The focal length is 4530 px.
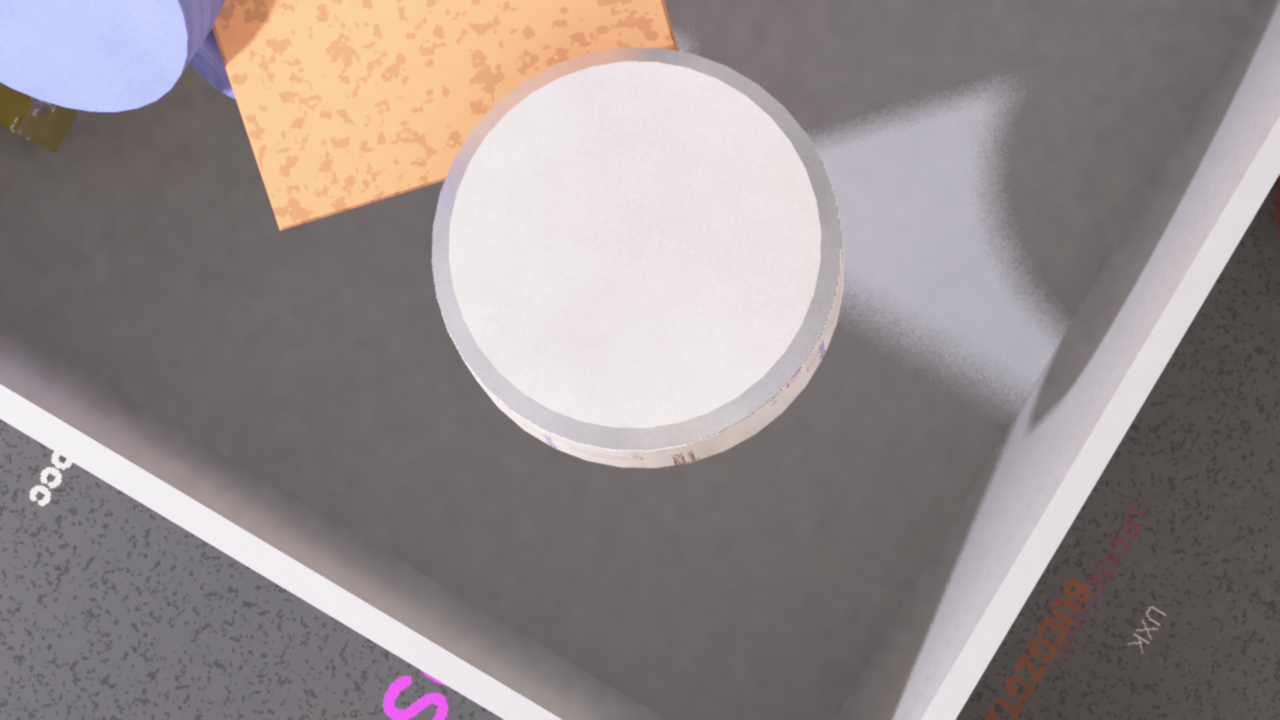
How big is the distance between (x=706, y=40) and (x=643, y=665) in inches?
6.10

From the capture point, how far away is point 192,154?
1117 millimetres

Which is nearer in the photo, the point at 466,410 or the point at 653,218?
the point at 653,218

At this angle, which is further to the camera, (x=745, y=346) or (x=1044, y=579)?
(x=1044, y=579)

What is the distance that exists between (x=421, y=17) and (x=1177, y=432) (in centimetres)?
25.4

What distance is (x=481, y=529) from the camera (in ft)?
3.659

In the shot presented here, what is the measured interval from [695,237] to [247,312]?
21.5cm

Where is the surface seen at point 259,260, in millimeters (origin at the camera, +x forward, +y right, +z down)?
(1117, -94, -25)

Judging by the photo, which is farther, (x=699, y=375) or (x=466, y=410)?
(x=466, y=410)

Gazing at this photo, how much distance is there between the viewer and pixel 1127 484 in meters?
1.119

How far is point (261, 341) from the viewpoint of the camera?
111.6cm

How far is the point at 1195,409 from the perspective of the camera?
1.119m

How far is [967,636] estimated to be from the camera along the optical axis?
0.904m

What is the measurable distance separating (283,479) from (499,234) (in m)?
0.198

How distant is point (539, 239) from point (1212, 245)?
0.139m

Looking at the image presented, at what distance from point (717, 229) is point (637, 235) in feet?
0.054

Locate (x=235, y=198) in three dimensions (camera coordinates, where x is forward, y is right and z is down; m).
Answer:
(1.117, -0.100, -0.040)

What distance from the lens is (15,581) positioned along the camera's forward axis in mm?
1118

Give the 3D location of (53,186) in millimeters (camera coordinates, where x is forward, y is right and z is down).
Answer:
(1117, -145, -43)

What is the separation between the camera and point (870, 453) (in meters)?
1.116

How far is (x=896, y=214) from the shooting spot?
1.117 metres
